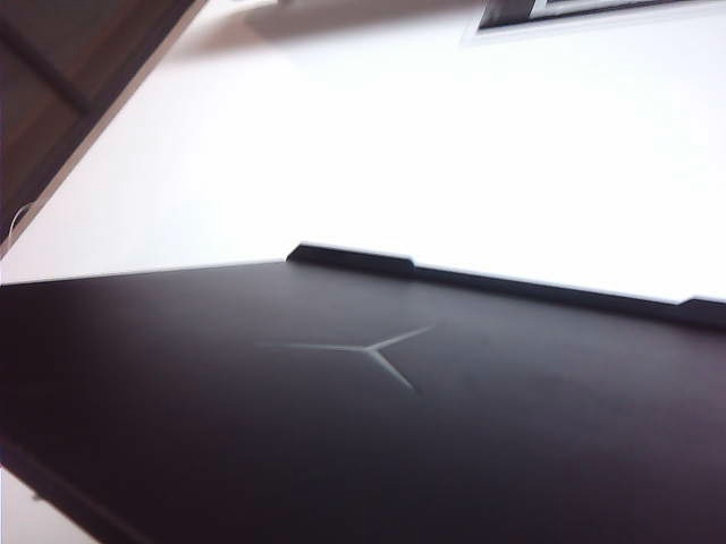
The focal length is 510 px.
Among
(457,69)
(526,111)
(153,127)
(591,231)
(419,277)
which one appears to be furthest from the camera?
(153,127)

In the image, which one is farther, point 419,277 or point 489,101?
point 489,101

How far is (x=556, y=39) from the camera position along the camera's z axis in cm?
44.5

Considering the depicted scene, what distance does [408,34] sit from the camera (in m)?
0.551

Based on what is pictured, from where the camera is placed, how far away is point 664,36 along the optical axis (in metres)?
0.394

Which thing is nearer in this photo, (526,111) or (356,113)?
(526,111)

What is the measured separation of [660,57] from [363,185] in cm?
24.3

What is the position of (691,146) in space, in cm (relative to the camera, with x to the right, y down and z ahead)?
(20.4, -7.8, 32.8)

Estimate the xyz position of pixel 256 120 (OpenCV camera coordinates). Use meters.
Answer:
(-0.127, -0.169, 0.581)

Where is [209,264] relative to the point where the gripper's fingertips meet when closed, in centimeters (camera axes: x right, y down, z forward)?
(-13.6, -4.2, 37.1)

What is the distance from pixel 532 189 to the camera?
1.186ft

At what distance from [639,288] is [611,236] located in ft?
0.131

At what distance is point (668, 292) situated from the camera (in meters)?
0.281

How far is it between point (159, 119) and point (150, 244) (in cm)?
25.0

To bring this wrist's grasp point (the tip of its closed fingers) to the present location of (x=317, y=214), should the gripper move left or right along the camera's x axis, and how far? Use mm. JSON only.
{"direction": "left", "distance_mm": 36}

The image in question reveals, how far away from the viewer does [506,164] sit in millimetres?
385

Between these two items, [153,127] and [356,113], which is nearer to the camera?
[356,113]

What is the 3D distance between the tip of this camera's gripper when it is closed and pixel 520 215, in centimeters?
29.0

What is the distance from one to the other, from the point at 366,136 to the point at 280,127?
0.398 ft

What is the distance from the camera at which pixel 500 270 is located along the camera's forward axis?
33.4 cm

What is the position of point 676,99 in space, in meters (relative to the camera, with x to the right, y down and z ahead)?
(0.210, -0.117, 0.354)

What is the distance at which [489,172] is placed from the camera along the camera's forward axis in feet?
1.272

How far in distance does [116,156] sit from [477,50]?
1.577 feet

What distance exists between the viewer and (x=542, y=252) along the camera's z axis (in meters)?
0.329

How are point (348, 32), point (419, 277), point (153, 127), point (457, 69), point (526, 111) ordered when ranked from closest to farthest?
1. point (419, 277)
2. point (526, 111)
3. point (457, 69)
4. point (348, 32)
5. point (153, 127)

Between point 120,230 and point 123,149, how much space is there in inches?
6.97
